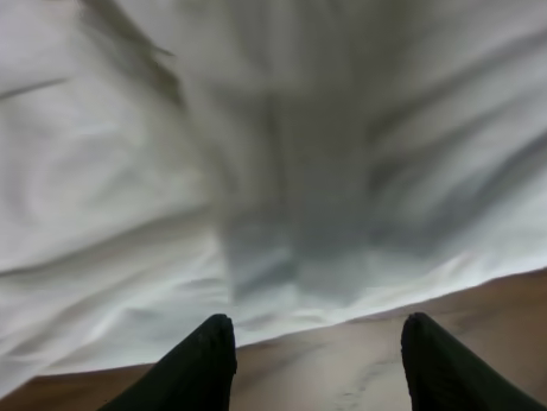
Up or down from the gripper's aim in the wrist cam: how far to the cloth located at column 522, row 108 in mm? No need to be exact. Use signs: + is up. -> +34
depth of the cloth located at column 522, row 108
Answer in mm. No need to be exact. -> 166
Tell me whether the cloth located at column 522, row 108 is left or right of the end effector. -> right
